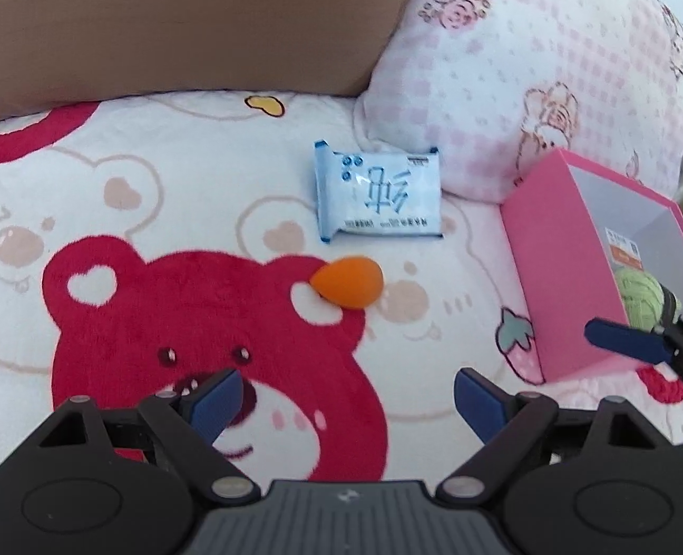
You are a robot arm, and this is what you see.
From the lens, pixel (74, 277) is about 23.4 cm away.
The actual distance between pixel (271, 177) and pixel (559, 37) is close to 34.8 cm.
Measured from the camera, pixel (271, 177) is 32.4 cm away.
Depth-wise, of pixel (559, 37) and pixel (644, 231), the nearer is pixel (559, 37).
Of pixel (411, 186) and pixel (275, 308), the one farther from the camera is pixel (411, 186).
